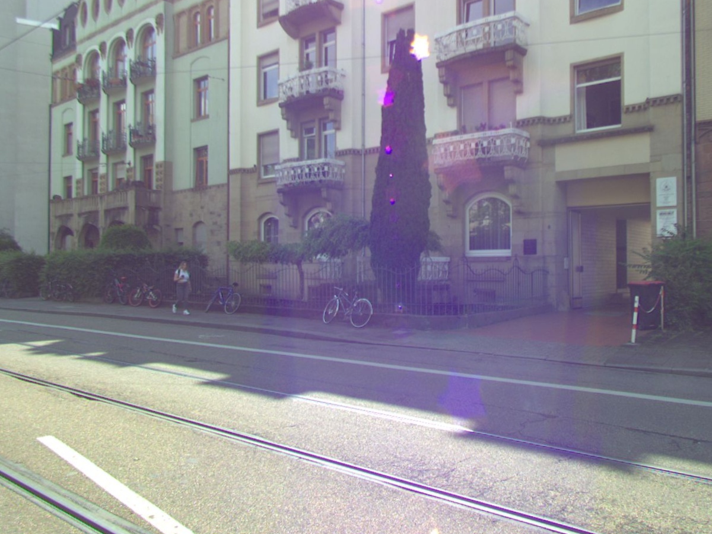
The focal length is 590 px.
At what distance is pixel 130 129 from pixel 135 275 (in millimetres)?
12099

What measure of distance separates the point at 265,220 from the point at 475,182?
37.4 ft

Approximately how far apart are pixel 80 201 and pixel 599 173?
28.2 m

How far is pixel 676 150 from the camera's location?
1521 cm

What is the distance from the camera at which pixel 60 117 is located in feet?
133

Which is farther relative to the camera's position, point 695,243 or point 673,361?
point 695,243

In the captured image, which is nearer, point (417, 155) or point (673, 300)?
point (673, 300)

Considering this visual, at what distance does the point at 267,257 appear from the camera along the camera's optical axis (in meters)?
19.6

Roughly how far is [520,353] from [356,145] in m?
14.0

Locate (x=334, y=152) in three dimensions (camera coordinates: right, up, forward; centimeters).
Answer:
(-79, 440, 2326)

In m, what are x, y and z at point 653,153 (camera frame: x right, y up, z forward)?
(8.09, 2.99, 15.57)

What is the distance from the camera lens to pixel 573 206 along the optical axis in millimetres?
17954

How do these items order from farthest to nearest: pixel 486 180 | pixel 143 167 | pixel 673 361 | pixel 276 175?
1. pixel 143 167
2. pixel 276 175
3. pixel 486 180
4. pixel 673 361

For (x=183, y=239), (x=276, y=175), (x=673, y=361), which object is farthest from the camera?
(x=183, y=239)

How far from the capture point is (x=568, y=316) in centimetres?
1640

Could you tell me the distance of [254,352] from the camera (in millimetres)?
10901

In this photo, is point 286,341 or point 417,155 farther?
point 417,155

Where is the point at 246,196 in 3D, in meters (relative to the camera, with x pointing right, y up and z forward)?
(-5.01, 3.19, 27.59)

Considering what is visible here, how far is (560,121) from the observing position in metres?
17.6

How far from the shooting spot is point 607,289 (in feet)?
68.8

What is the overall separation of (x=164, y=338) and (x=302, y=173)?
10985mm

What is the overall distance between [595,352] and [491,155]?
8620 millimetres

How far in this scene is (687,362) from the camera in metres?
9.37
